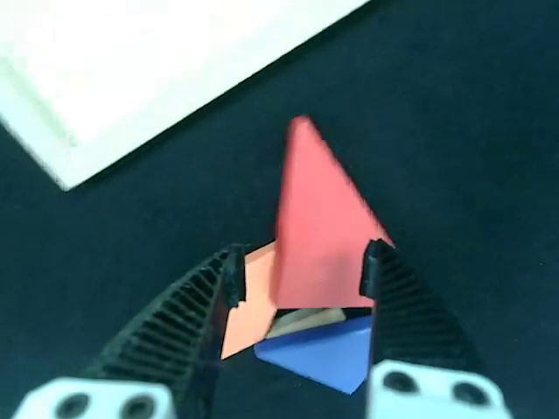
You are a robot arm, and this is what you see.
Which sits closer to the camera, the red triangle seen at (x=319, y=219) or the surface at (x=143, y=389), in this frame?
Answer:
surface at (x=143, y=389)
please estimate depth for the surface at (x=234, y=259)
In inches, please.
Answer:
4.8
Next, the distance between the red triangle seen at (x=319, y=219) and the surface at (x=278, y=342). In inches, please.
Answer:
2.4
